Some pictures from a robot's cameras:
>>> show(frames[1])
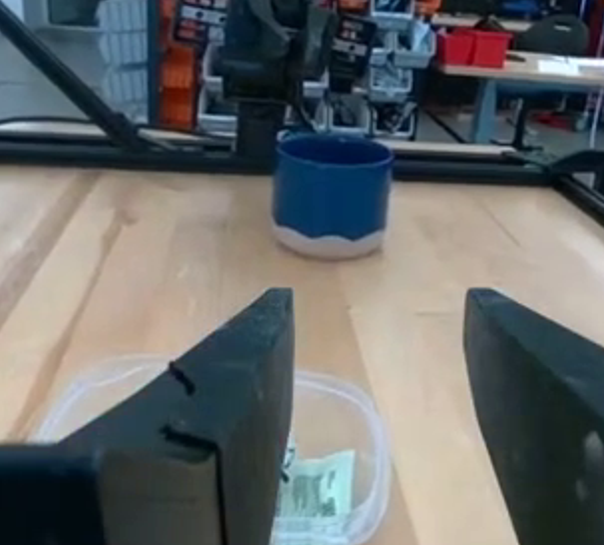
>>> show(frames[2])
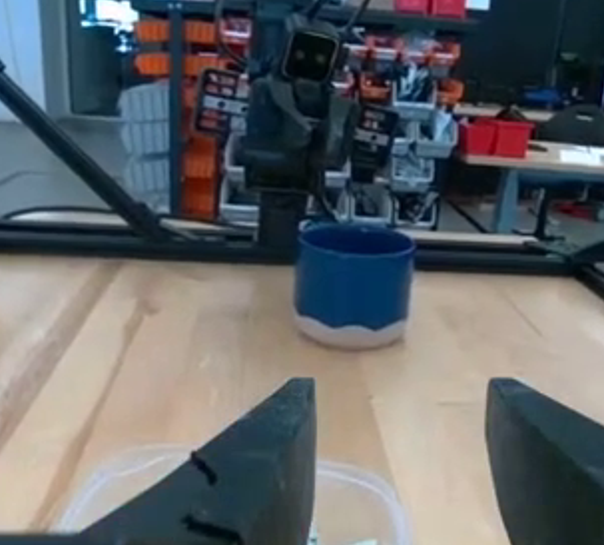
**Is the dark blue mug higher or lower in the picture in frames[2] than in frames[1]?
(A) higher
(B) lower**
B

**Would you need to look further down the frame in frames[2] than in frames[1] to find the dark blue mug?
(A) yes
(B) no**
A

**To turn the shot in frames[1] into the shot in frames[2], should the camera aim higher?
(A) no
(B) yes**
B

